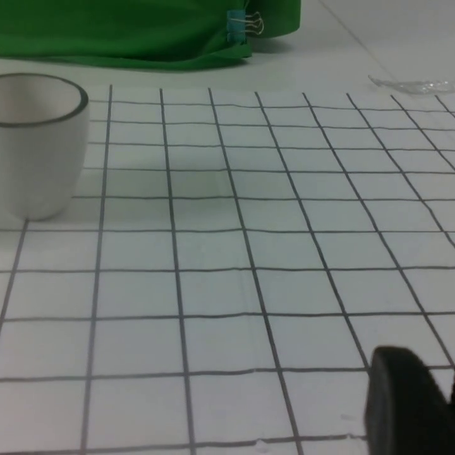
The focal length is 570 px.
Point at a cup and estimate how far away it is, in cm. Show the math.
Position in the image: (23, 111)
Edge pixels: (21, 73), (21, 218)
Apparent size = 218 - 73 = 145 px
Actual size ≈ 9.4 cm
Depth = focal length * actual size / apparent size = 570 * 9.4 / 145 = 37.0 cm
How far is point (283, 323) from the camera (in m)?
0.319
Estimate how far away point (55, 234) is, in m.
0.366
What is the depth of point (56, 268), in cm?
34.1
